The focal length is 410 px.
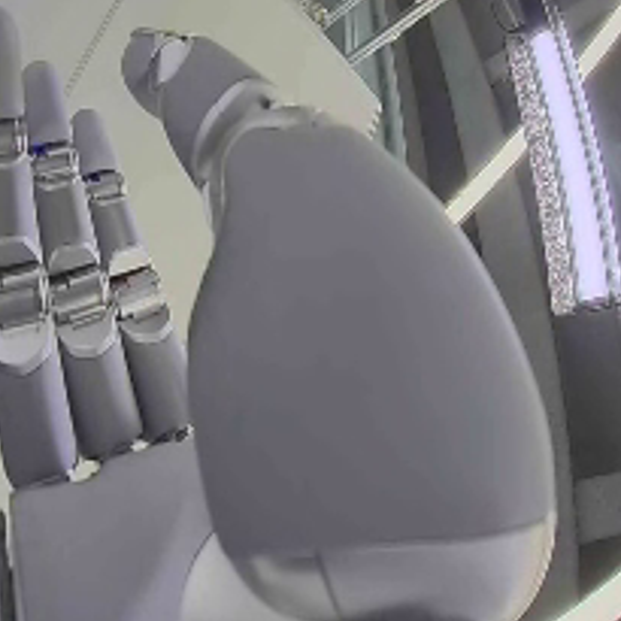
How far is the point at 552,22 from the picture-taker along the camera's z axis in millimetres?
564

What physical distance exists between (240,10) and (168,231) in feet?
2.109

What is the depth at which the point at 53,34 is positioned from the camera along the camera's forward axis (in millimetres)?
852

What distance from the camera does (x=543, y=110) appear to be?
59.0 centimetres

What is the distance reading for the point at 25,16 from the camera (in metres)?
0.776

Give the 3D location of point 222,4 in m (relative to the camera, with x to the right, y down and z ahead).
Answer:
(-0.263, -0.787, 1.142)

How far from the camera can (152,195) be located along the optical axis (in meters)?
1.171

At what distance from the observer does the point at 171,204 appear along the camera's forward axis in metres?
1.211

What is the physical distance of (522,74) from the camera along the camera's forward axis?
0.606 meters

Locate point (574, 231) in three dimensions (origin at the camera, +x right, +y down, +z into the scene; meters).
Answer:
(0.401, -0.074, 0.563)

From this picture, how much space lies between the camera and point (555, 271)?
1.889ft

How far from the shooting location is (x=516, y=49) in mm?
608

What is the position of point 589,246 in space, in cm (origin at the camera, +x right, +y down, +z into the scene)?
(41.5, -5.3, 54.7)
